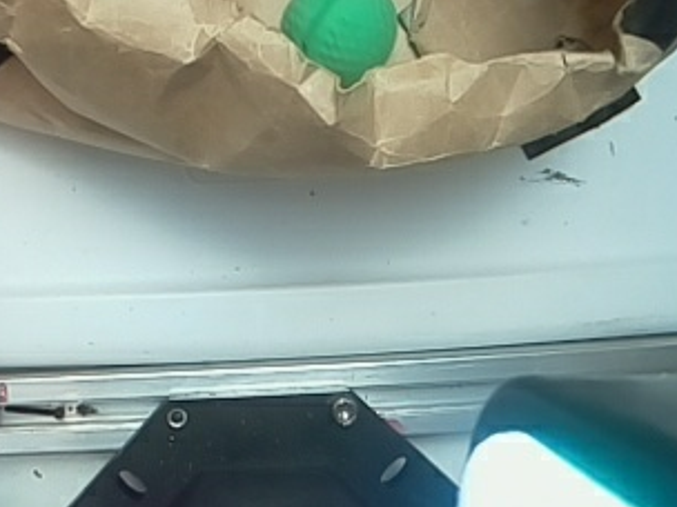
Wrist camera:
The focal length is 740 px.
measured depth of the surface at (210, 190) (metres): 0.276
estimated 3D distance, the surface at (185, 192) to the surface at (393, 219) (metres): 0.080
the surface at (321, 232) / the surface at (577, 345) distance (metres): 0.109
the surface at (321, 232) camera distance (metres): 0.286
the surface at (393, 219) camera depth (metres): 0.292
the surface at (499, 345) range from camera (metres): 0.304
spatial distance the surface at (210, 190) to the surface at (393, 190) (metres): 0.070
